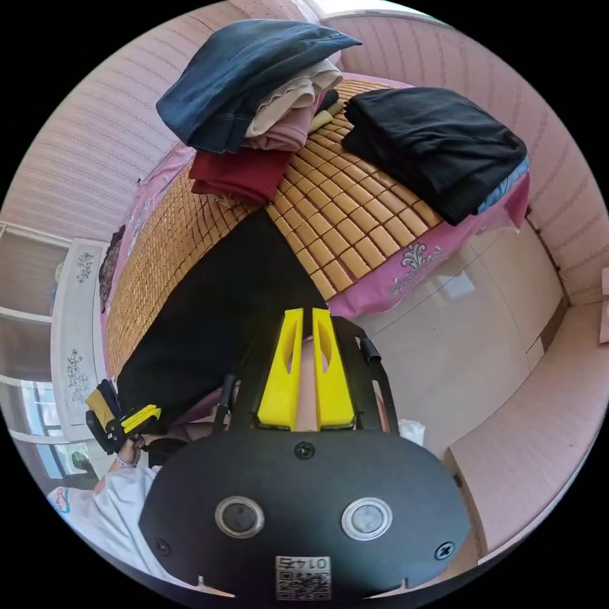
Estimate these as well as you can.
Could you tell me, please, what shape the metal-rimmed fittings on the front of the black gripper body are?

Round, like circles

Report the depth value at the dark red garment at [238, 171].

Looks like 9.6 in.

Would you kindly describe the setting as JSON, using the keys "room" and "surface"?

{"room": "bedroom", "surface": "bed covered with a tan tiled mat"}

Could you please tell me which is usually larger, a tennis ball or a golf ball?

A tennis ball is larger than a golf ball.

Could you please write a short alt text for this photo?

A gripper with yellow fingers reaches toward a black garment on a bed, with piles of folded clothes nearby.

